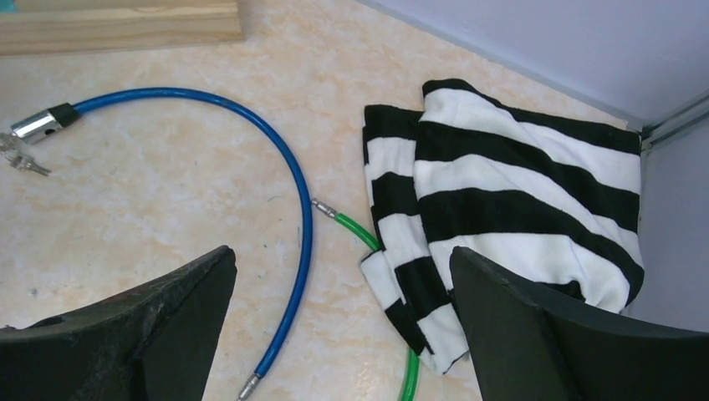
Length of the straight line joining the point at x=145, y=73 and the point at x=182, y=72?
[A] 26 millimeters
[B] 15 millimeters
[C] 9 millimeters
[D] 46 millimeters
Answer: D
Is the point at x=257, y=319 or the point at x=512, y=354 the nearer one?
[A] the point at x=512, y=354
[B] the point at x=257, y=319
Answer: A
What's the depth to the point at x=541, y=307?
[A] 592 millimeters
[B] 83 millimeters
[C] 308 millimeters
[D] 160 millimeters
Answer: B
Estimate how far the point at x=257, y=319 lies from the point at x=512, y=354 in the physical scene.
[A] 335 millimeters
[B] 111 millimeters
[C] 160 millimeters
[D] 232 millimeters
Answer: A
